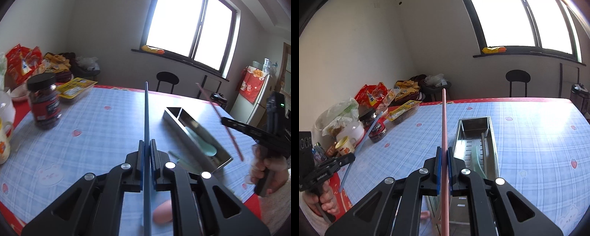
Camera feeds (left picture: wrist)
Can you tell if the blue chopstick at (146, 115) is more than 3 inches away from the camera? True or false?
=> true
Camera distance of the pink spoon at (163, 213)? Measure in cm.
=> about 14.4 centimetres
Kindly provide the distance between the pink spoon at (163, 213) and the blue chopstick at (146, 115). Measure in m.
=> about 0.167 metres
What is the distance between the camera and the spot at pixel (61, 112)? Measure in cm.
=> about 31.8 centimetres
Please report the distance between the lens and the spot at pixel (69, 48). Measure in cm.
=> about 90.4 centimetres
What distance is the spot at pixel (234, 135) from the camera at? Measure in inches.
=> about 17.3 inches
